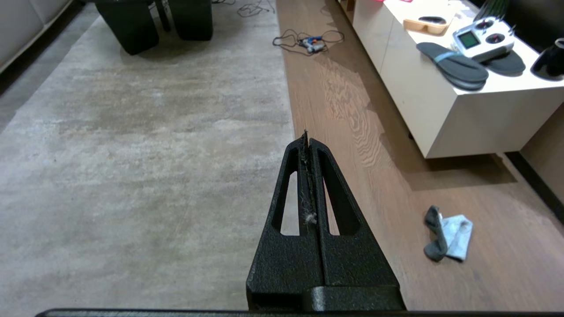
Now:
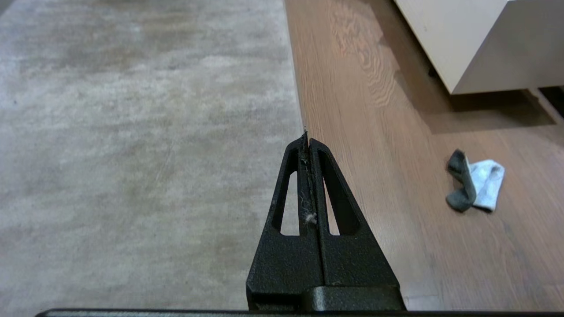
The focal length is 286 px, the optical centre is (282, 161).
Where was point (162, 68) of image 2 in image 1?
[181, 130]
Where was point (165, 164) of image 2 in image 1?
[183, 217]
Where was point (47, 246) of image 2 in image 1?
[82, 291]
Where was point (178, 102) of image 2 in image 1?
[194, 161]
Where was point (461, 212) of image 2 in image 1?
[437, 261]
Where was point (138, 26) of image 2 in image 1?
[160, 92]
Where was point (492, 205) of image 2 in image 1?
[463, 255]
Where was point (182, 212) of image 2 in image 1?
[198, 261]
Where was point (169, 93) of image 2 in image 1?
[187, 153]
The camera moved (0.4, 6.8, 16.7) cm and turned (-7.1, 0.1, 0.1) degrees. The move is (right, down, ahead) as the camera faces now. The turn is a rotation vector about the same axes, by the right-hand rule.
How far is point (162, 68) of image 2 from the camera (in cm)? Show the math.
Same point in image 1: (181, 130)
Lens distortion: small
With the camera's turn undone = (181, 130) rotated by (7.1, -0.1, -0.1) degrees = (178, 94)
Disparity in y = 94 − 68 = 26 px
Pixels from centre = 94 − 161 = -67 px
Depth = (focal length × move down − pixels from centre × move ahead) ÷ disparity = (286 × 6.8 − (-67) × 16.7) ÷ 26 = (1944.8 − (-1118.9)) ÷ 26 = 3063.7 ÷ 26 = 117.8 cm
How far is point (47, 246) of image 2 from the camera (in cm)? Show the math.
Same point in image 1: (82, 291)
Lens distortion: small
With the camera's turn undone = (82, 291) rotated by (7.1, -0.1, -0.1) degrees = (91, 251)
Disparity in x = 91 − 47 = 44 px
Pixels from centre = 91 − 282 = -191 px
Depth = (focal length × move right − pixels from centre × move ahead) ÷ disparity = (286 × 0.4 − (-191) × 16.7) ÷ 44 = (114.4 − (-3189.7)) ÷ 44 = 3304.1 ÷ 44 = 75.1 cm
